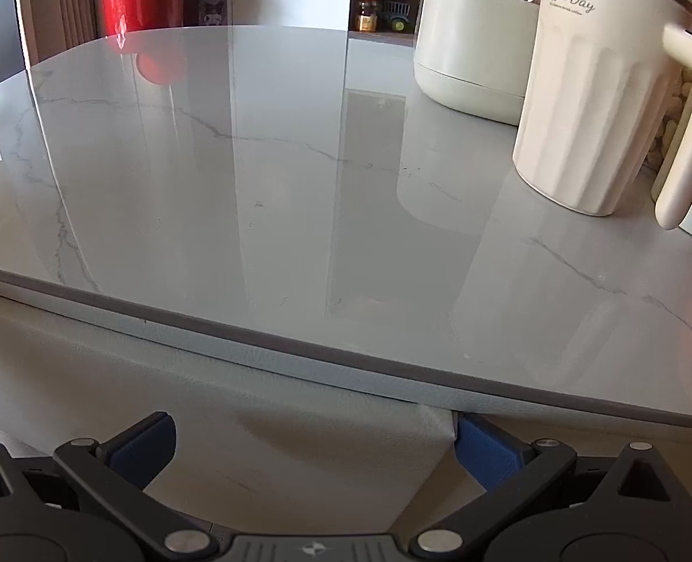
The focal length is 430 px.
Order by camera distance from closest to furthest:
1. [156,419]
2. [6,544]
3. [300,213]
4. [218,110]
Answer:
1. [6,544]
2. [156,419]
3. [300,213]
4. [218,110]

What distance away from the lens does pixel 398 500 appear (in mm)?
136

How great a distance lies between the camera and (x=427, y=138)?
0.245 m

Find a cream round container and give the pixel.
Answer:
(469,53)

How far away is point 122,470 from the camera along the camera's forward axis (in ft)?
0.272

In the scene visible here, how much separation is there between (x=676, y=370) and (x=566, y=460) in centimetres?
9.1

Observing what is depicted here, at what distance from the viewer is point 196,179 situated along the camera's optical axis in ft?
0.601

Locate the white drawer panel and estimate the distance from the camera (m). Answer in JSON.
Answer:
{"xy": [308, 461], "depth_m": 0.132}

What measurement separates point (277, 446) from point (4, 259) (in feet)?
0.439

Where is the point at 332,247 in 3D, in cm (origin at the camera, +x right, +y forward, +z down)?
(-0.5, 15.5, -1.2)

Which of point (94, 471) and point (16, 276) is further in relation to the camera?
point (16, 276)

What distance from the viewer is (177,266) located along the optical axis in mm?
139

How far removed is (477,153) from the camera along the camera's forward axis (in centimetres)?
23.7

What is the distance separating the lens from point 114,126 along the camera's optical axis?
0.755ft

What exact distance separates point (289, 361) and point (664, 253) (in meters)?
0.203

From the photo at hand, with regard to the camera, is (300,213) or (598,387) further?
(300,213)

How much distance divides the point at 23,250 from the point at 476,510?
181mm

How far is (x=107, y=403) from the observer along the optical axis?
14.1 cm

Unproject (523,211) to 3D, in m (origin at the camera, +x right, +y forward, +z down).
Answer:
(0.086, 0.194, -0.035)
